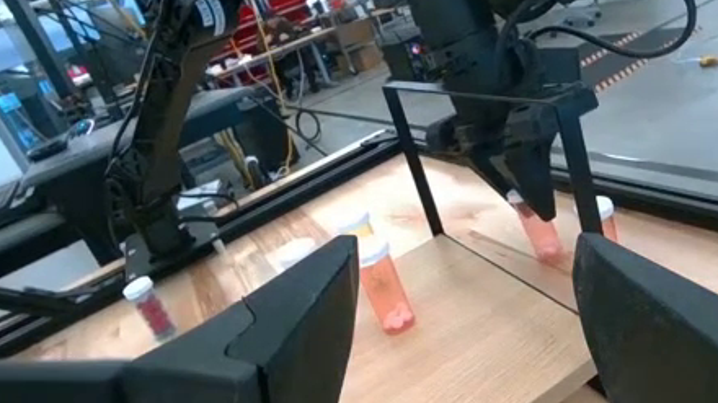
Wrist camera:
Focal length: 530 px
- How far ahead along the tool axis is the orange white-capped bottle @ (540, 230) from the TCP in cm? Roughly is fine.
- 28 centimeters
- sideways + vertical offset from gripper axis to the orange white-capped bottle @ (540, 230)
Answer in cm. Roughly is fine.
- right: 9 centimeters; down: 14 centimeters
